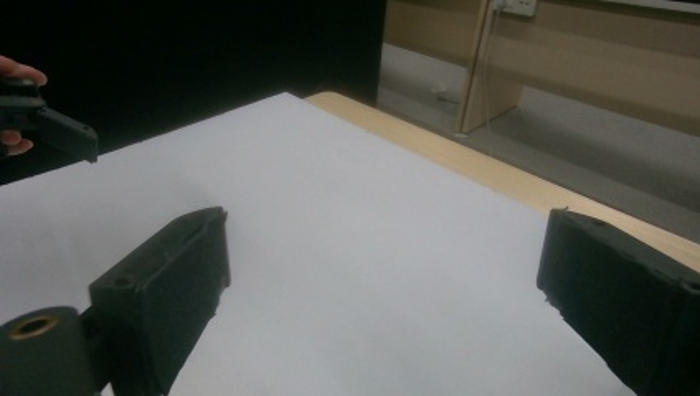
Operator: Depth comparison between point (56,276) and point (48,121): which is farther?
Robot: point (56,276)
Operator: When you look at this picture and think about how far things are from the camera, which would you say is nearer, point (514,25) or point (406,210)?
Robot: point (406,210)
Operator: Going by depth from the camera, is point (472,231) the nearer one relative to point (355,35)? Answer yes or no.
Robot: yes
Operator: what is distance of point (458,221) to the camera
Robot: 36.8 cm
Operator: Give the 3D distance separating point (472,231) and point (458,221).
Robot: 1.9 cm
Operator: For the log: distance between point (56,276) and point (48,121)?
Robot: 14.9 cm
